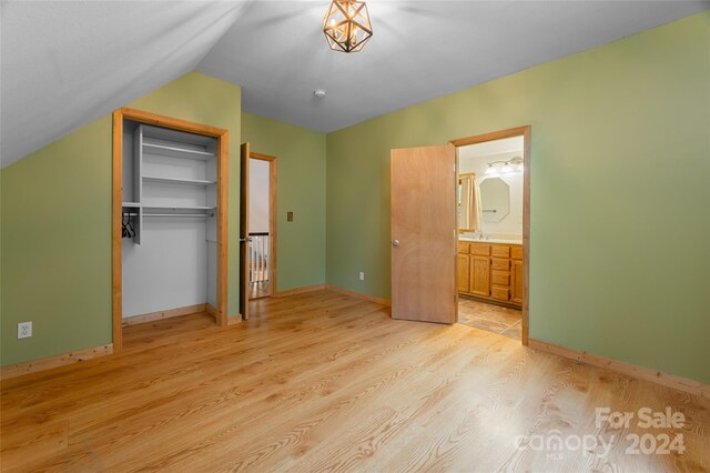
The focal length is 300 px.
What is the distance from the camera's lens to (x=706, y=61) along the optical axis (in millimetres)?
2012

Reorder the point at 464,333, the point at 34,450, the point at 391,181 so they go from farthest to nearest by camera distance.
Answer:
1. the point at 391,181
2. the point at 464,333
3. the point at 34,450

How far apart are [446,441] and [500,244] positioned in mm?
3103

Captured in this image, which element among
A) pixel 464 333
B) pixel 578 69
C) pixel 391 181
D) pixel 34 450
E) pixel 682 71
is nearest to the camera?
pixel 34 450

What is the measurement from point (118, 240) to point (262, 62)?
78.3 inches

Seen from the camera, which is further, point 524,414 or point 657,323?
point 657,323

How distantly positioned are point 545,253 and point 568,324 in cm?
62

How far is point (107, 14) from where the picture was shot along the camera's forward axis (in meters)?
1.12

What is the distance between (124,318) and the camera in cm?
322

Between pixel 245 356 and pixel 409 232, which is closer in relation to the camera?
pixel 245 356

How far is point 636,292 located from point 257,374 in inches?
114

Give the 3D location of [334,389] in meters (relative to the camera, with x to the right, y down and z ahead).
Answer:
(-0.14, 1.04, 2.06)

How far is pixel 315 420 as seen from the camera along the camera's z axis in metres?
1.75

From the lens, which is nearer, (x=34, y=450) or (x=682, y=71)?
(x=34, y=450)

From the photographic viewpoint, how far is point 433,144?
3.54m

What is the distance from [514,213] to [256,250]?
4.52m

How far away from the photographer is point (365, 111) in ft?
13.0

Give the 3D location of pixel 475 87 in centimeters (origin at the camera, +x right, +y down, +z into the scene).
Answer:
(124, -154, 313)

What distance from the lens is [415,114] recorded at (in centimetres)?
370

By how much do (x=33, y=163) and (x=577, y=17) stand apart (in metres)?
4.00

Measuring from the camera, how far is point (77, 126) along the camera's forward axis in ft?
7.44

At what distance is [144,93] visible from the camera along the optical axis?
262 cm

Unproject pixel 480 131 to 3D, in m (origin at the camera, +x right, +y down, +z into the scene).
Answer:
(1.29, -1.07, 3.10)
